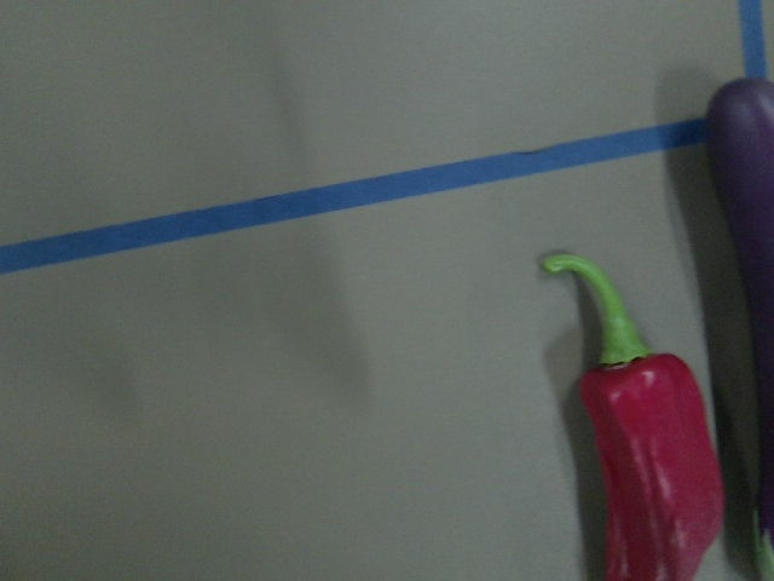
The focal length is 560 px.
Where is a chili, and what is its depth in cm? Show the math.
Position in the image: (653, 473)
Endpoints: (591, 423), (703, 400)
Span in pixels = √((703 - 591)² + (423 - 400)²) = 114 px
Actual span ≈ 4.3 cm
Distance = focal length · actual span / span in pixels = 560 · 4.3 / 114 = 21.1 cm
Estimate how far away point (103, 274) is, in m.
0.211
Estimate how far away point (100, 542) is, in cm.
22.5
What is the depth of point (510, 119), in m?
0.219
